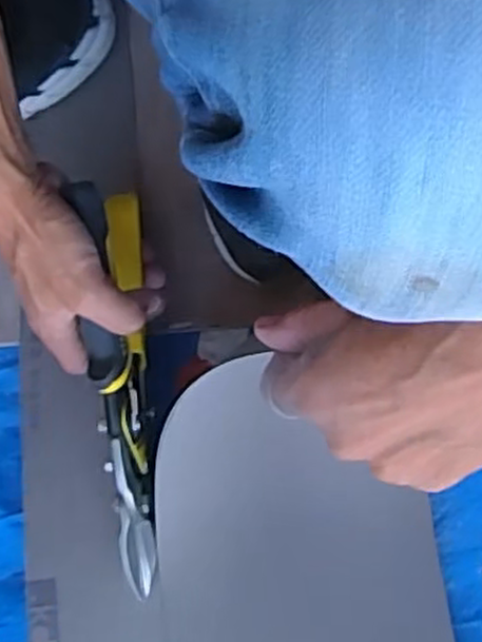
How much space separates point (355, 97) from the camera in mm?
149

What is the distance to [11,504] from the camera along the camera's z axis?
54.5cm

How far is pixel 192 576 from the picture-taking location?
511 millimetres

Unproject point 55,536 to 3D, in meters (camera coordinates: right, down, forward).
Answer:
(-0.115, 0.133, 0.515)

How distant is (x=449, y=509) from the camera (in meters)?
0.530

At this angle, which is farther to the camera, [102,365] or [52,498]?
[52,498]

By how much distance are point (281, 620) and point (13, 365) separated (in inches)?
9.84

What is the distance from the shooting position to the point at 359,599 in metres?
0.515

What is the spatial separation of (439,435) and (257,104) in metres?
0.151

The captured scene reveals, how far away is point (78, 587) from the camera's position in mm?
508

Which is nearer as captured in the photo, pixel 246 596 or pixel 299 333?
pixel 299 333

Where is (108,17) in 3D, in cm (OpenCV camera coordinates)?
(-9.7, -22.2, 57.0)

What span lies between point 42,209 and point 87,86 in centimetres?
20.8

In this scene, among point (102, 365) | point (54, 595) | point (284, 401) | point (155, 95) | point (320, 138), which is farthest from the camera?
point (155, 95)

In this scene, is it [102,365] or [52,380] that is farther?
[52,380]

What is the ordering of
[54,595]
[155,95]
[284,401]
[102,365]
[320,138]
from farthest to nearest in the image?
[155,95], [54,595], [102,365], [284,401], [320,138]

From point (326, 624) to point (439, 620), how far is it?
7.1 centimetres

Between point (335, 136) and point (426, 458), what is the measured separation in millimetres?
158

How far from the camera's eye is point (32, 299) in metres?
0.436

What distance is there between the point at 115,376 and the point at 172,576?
14.3 centimetres

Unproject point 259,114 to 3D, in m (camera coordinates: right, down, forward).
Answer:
(0.004, -0.044, 0.165)

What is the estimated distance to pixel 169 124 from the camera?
0.583 meters

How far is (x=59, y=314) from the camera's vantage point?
445 millimetres
